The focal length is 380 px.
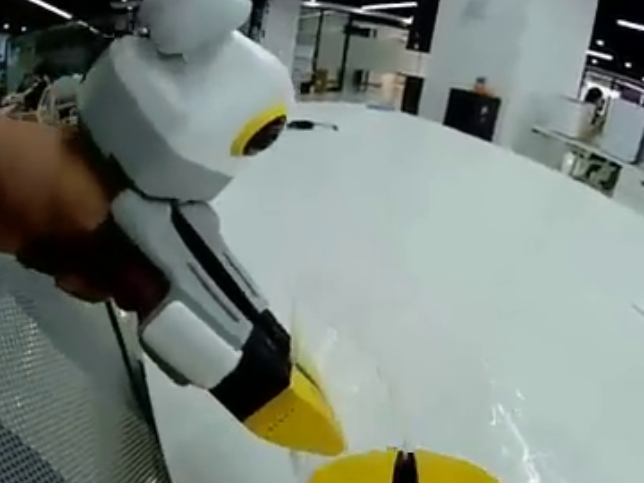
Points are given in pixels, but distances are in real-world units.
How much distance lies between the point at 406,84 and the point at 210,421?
3565 millimetres

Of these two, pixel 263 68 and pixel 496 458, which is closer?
pixel 263 68

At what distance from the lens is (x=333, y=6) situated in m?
5.70

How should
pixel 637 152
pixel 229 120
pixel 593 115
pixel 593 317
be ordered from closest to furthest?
pixel 229 120, pixel 593 317, pixel 637 152, pixel 593 115

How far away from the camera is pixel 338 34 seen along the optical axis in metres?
5.57

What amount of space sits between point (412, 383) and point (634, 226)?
841 mm

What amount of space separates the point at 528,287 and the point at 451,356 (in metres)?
0.20

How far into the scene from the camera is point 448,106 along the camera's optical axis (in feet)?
8.68

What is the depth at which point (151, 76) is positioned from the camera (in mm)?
107

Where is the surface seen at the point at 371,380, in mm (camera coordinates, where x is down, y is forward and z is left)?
(116, 298, -38)

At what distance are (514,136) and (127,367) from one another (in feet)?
9.09

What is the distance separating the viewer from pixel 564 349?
1.077 feet

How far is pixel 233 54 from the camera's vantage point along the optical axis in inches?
4.72

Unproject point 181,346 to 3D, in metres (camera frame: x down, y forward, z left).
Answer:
(0.031, 0.108, 0.044)

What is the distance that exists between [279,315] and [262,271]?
0.278 ft

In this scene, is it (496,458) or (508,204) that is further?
(508,204)

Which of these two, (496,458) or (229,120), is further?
(496,458)

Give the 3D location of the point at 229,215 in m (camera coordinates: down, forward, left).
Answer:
(-0.040, 0.568, 0.142)

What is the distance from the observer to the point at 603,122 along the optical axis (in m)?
1.92

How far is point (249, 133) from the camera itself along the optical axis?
0.443ft

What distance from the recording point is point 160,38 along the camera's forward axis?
10.3 cm

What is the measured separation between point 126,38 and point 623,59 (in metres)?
6.68

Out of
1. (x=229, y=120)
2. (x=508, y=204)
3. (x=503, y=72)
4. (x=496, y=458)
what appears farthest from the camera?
(x=503, y=72)
